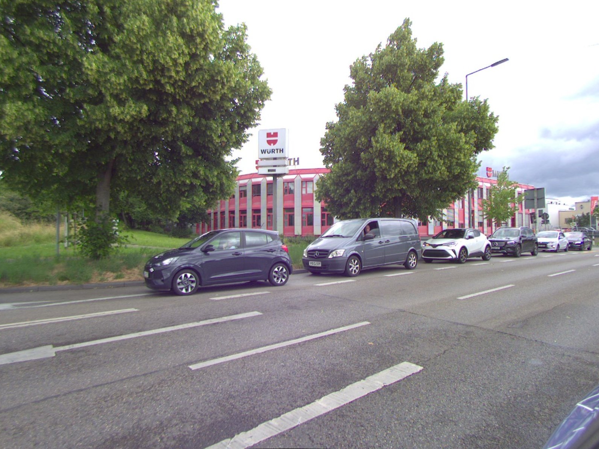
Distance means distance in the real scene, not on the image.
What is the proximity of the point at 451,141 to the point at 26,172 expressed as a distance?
1649 cm

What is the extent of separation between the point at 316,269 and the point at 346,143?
9345 mm

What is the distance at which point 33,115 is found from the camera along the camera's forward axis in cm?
866

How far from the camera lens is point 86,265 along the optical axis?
35.6 feet

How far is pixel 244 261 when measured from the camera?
29.5 feet

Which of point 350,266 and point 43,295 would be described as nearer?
point 43,295

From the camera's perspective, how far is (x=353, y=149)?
19403mm

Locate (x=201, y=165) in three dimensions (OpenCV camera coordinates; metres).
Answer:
(-3.09, -1.79, 11.67)

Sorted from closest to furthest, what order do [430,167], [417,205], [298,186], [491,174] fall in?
[430,167] < [417,205] < [298,186] < [491,174]

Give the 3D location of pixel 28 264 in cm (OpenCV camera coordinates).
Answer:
(-757, 108, 1021)

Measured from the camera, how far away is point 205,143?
11.2 m

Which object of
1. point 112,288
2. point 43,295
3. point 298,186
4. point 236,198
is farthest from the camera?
point 236,198

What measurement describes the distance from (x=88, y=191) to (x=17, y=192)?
6.45 feet

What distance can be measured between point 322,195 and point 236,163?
894cm

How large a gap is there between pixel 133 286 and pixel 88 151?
4.52 meters

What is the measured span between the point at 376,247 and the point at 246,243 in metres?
4.30

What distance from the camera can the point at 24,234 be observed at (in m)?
24.2

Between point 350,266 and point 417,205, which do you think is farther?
point 417,205

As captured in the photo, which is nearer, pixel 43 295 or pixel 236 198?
pixel 43 295

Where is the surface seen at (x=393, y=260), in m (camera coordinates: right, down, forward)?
(3.22, 1.17, 12.82)

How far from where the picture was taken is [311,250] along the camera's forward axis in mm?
12122

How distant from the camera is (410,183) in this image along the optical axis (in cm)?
1759

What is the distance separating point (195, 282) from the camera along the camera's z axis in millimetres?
8298
